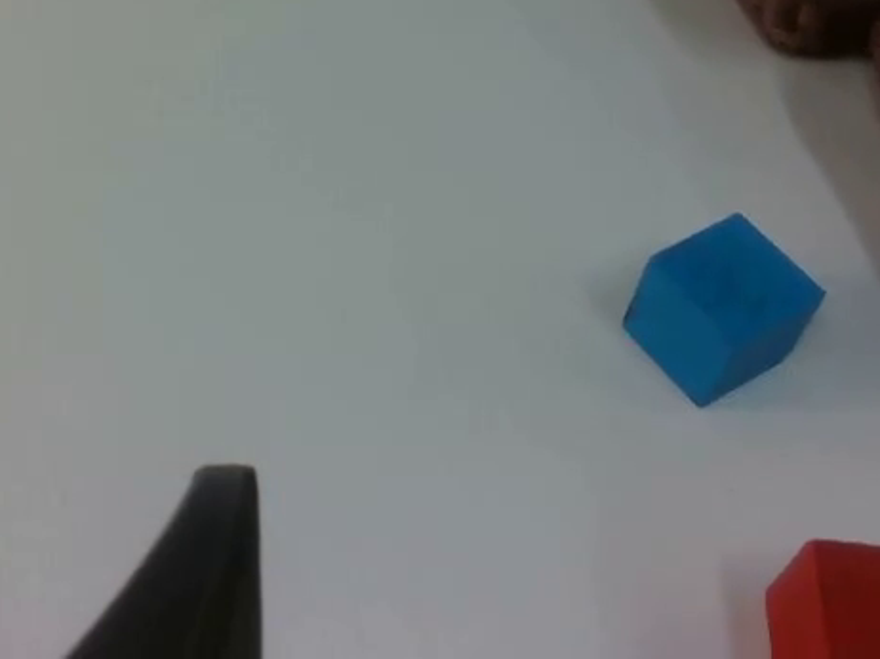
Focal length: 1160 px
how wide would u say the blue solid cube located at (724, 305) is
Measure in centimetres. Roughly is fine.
7
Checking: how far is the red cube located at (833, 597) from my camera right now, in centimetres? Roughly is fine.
39
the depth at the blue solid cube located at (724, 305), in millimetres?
462
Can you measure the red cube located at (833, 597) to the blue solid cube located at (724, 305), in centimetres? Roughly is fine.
12
